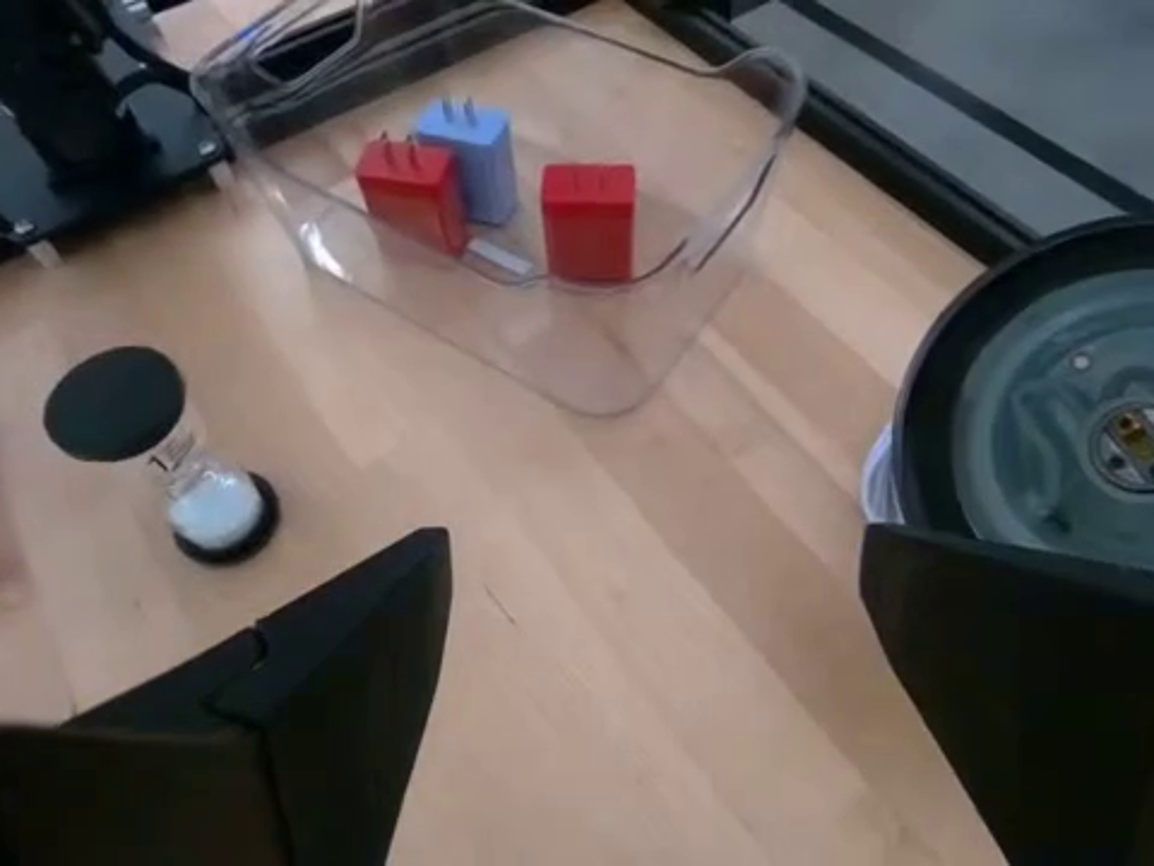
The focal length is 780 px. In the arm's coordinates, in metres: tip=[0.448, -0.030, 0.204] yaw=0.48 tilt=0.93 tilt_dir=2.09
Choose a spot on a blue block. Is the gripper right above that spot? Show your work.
Blue block: at (465, 128)
Where the gripper would land: (660, 796)
Gap right in the picture ≈ -0.088 m
Gap up in the picture ≈ 0.310 m
Picture right, in the arm's axes = (cos(yaw), sin(yaw)) = (cos(0.48), sin(0.48)) = (0.887, 0.462)
Picture up, in the arm's axes = (-sin(yaw), cos(yaw)) = (-0.462, 0.887)
Move = gap right × picture right + gap up × picture up = -0.088 × (0.887, 0.462) + 0.310 × (-0.462, 0.887) = (-0.221, 0.234) m
Goal = tip + move = (0.448, -0.030) + (-0.221, 0.234) = (0.227, 0.204) m
Distance to move = √((-0.221)² + 0.234²) = 0.322 m
Lined up (within 0.02 m)? 0.322 ≥ 0.02, so no
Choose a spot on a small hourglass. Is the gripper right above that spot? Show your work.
Small hourglass: at (119, 410)
Where the gripper would land: (660, 796)
Gap right in the picture ≈ -0.183 m
Gap up in the picture ≈ 0.109 m
Picture right, in the arm's axes = (cos(yaw), sin(yaw)) = (cos(0.48), sin(0.48)) = (0.887, 0.462)
Picture up, in the arm's axes = (-sin(yaw), cos(yaw)) = (-0.462, 0.887)
Move = gap right × picture right + gap up × picture up = -0.183 × (0.887, 0.462) + 0.109 × (-0.462, 0.887) = (-0.213, 0.012) m
Goal = tip + move = (0.448, -0.030) + (-0.213, 0.012) = (0.235, -0.018) m
Distance to move = √((-0.213)² + 0.012²) = 0.213 m
Lined up (within 0.02 m)? 0.213 ≥ 0.02, so no
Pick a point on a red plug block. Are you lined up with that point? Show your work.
Red plug block: at (587, 191)
Where the gripper would land: (660, 796)
Gap right in the picture ≈ -0.024 m
Gap up in the picture ≈ 0.259 m
Picture right, in the arm's axes = (cos(yaw), sin(yaw)) = (cos(0.48), sin(0.48)) = (0.887, 0.462)
Picture up, in the arm's axes = (-sin(yaw), cos(yaw)) = (-0.462, 0.887)
Move = gap right × picture right + gap up × picture up = -0.024 × (0.887, 0.462) + 0.259 × (-0.462, 0.887) = (-0.141, 0.219) m
Goal = tip + move = (0.448, -0.030) + (-0.141, 0.219) = (0.307, 0.189) m
Distance to move = √((-0.141)² + 0.219²) = 0.260 m
Lined up (within 0.02 m)? 0.260 ≥ 0.02, so no
